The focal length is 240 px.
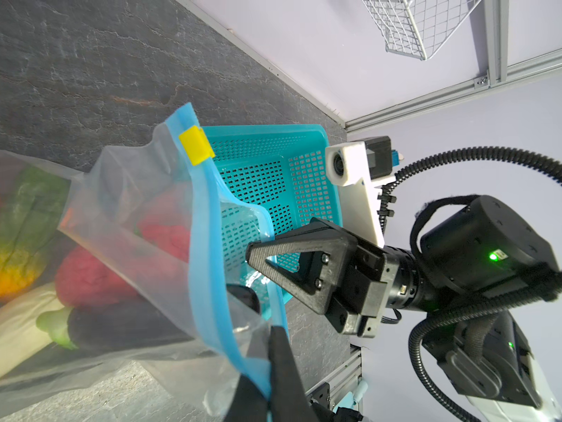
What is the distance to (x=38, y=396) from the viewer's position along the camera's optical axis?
0.230 meters

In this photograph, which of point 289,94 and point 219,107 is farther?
point 289,94

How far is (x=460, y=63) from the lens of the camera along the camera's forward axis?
60.6 centimetres

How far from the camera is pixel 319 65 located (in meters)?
0.594

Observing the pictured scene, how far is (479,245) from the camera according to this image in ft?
0.617

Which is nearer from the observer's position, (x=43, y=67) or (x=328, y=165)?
(x=328, y=165)

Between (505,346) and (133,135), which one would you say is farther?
(133,135)

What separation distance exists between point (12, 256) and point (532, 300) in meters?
0.407

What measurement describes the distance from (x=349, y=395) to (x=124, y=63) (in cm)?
91.9

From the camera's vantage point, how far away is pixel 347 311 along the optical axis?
187mm

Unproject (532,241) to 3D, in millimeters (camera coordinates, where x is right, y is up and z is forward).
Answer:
(187, -21, 192)

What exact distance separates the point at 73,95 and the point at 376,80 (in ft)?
2.215

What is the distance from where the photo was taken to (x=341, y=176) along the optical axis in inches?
8.15

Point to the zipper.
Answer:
[209, 255]

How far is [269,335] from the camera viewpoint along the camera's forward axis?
3.51 inches

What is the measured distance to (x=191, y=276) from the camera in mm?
79

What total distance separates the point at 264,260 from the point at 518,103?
788 mm

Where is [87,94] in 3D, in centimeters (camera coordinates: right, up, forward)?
(-24.3, 13.6, 27.8)
